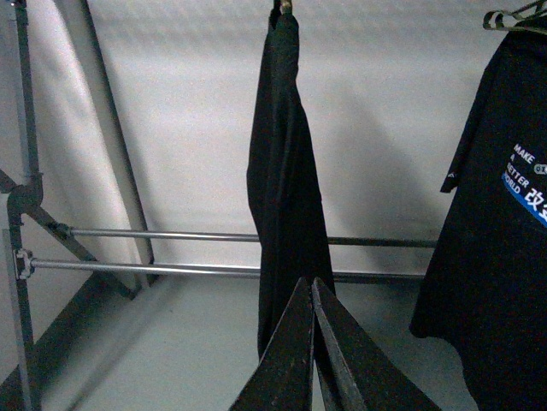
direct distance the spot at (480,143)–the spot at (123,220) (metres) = 1.278
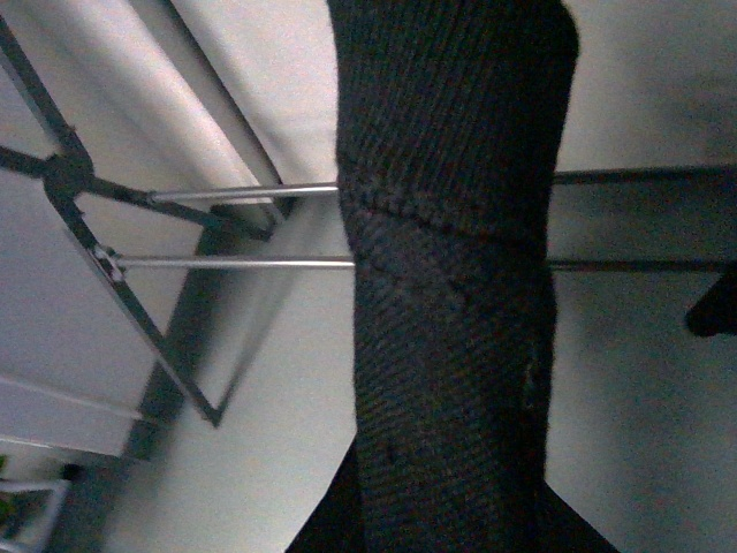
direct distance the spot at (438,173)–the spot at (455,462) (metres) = 0.039
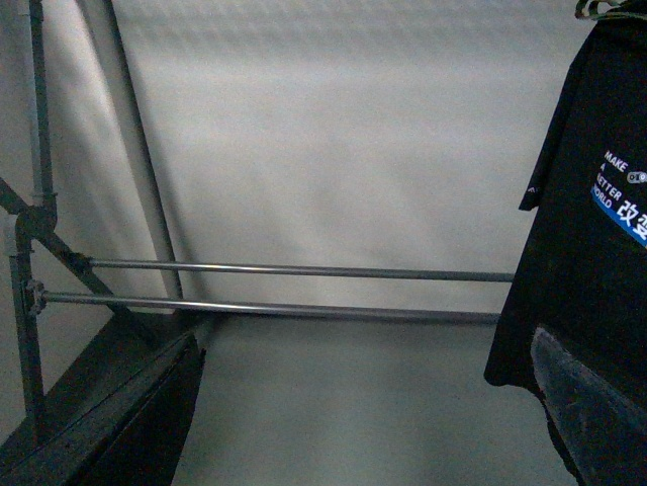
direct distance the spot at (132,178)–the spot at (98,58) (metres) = 0.346
